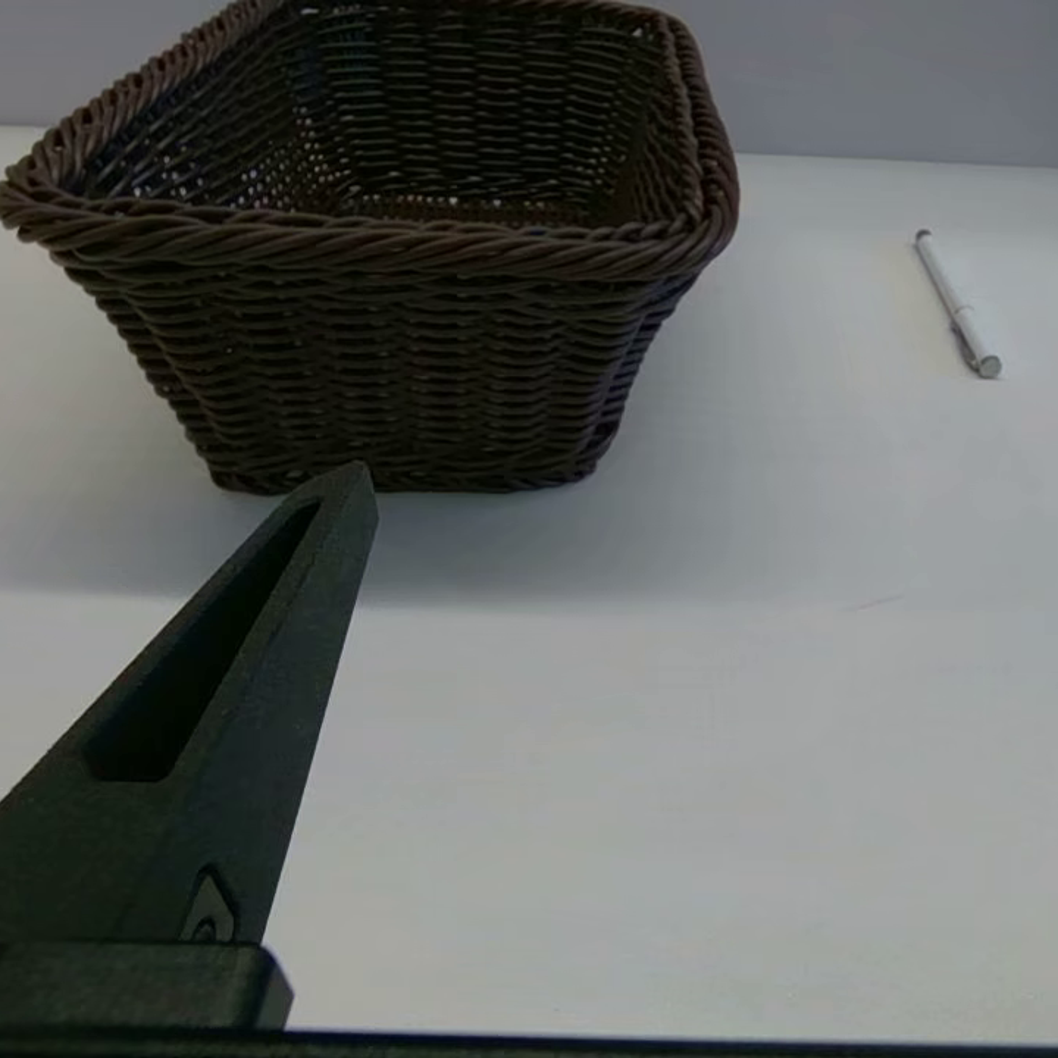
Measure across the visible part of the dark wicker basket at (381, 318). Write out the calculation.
Real size: about 17.5 cm
Edge pixels: (44, 246), (723, 246)
Size in pixels = 723 - 44 = 679 px
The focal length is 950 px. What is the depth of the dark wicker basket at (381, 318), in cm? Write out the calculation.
Depth = focal length * real size / size in pixels = 950 * 17.5 / 679 = 24.5 cm
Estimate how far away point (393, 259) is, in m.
0.241
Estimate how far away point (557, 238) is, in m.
0.253
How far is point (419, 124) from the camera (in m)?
0.474
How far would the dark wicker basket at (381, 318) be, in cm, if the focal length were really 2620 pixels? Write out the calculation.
Depth = focal length * real size / size in pixels = 2620 * 17.5 / 679 = 67.5 cm
